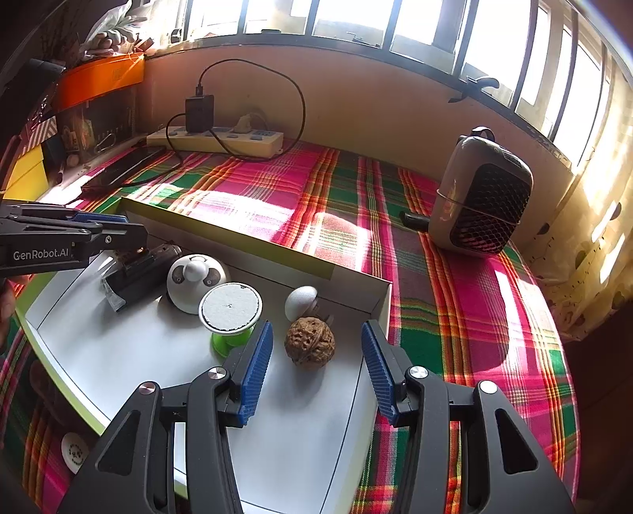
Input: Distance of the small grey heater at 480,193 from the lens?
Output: Roughly 19.0 cm.
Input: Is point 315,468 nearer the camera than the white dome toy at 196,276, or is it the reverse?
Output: Point 315,468, it seems.
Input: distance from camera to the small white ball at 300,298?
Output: It's about 14.0 cm away.
